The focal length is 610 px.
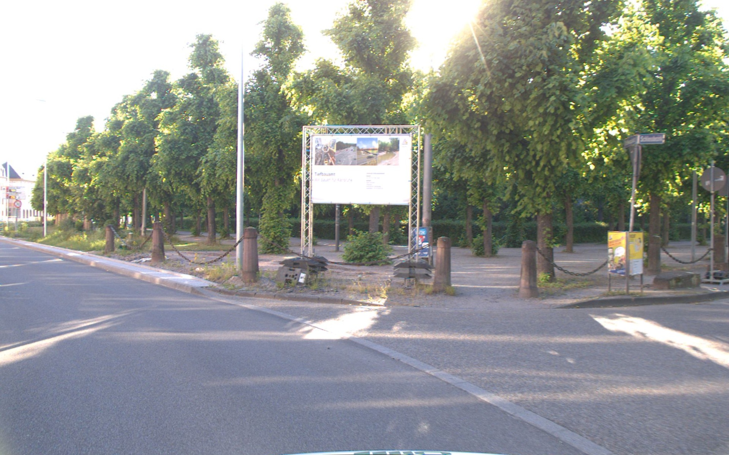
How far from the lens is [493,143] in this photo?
15.0 meters

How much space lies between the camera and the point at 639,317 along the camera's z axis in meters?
10.2

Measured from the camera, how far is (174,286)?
47.9 feet

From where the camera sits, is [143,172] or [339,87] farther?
[143,172]

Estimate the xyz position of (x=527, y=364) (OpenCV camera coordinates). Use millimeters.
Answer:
(1712, 1458, 6681)

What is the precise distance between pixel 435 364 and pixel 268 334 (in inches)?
111

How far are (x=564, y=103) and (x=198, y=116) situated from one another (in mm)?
21746

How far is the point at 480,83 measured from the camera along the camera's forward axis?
1338 cm

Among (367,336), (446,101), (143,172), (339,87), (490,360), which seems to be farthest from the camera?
(143,172)

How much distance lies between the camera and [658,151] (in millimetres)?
18611

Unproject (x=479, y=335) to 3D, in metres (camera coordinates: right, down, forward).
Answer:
(1.51, 1.48, 8.50)

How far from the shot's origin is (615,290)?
511 inches

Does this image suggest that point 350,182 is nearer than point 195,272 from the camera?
Yes

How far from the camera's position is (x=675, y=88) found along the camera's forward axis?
1990cm

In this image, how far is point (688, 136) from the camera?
18080mm

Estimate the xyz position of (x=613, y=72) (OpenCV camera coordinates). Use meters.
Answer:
(5.43, -3.24, 13.72)

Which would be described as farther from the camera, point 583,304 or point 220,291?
point 220,291

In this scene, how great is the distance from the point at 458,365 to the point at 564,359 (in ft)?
4.36

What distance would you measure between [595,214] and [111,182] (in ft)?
162

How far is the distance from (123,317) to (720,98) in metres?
17.9

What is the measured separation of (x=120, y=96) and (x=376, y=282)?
3443 cm

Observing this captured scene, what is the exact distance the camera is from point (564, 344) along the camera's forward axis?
25.8 ft

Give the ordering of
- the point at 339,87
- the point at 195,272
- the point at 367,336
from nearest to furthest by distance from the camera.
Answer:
1. the point at 367,336
2. the point at 195,272
3. the point at 339,87
